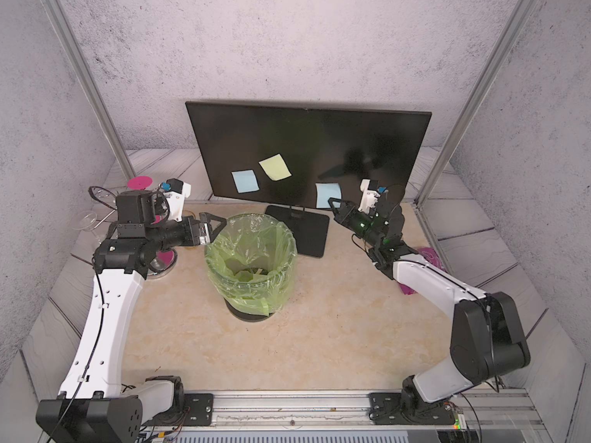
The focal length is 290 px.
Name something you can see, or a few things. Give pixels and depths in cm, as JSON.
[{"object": "aluminium base rail", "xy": [519, 407], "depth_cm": 75.8}, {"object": "mesh bin green bag", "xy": [250, 257], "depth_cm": 89.2}]
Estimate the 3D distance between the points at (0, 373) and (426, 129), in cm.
105.9
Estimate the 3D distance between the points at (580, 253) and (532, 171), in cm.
22.7
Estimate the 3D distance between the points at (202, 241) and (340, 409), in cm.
56.8
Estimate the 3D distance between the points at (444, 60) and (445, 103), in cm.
14.5
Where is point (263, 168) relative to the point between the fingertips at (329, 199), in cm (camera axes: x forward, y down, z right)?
4.5, -9.8, -19.2
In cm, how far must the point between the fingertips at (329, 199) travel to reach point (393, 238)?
22.4
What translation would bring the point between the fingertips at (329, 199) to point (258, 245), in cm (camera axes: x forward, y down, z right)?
3.3, 13.6, -20.7
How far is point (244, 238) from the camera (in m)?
0.853
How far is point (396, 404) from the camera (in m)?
0.744
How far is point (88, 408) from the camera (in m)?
0.425
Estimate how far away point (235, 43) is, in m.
0.823
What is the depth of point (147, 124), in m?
1.001
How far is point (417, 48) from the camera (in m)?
0.831
